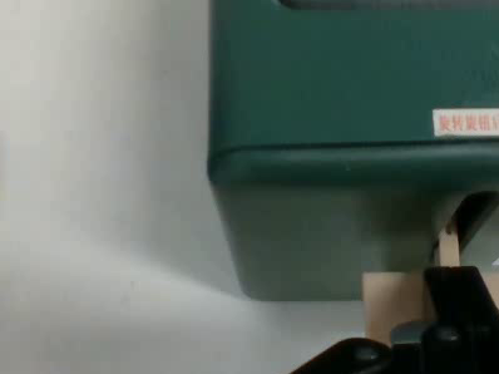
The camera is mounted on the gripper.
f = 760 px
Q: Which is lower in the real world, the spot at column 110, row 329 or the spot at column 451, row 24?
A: spot at column 110, row 329
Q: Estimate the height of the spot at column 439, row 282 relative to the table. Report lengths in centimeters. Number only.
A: 13.2
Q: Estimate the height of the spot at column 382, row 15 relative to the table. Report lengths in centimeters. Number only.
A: 15.8
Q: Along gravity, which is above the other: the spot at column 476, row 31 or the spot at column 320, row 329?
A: spot at column 476, row 31
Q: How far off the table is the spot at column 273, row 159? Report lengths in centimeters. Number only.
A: 15.4
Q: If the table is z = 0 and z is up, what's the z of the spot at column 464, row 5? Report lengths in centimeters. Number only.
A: 15.9
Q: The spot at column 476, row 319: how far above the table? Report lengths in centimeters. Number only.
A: 15.2
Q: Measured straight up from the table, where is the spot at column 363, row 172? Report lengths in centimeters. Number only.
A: 15.2
